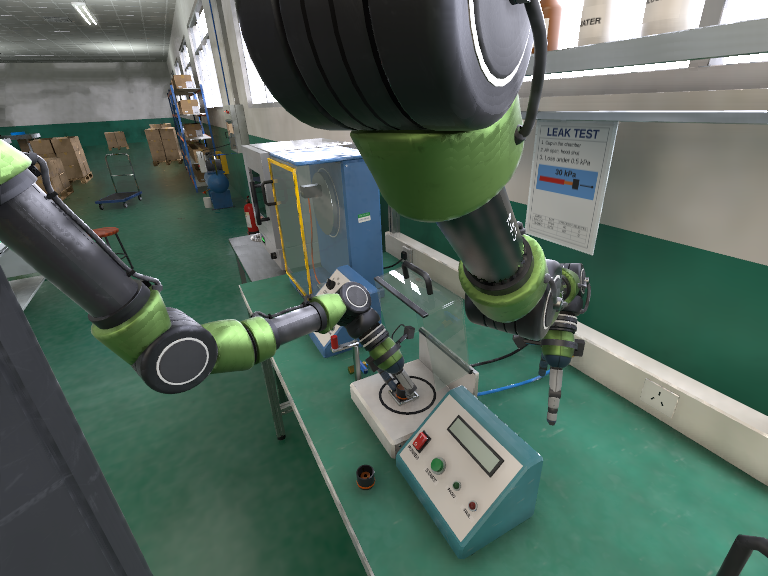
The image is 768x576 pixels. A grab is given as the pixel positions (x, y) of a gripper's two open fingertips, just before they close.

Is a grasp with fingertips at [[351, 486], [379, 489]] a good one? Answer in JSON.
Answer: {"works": true}

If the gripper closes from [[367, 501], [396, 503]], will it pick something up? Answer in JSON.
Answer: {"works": false, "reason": "misses"}

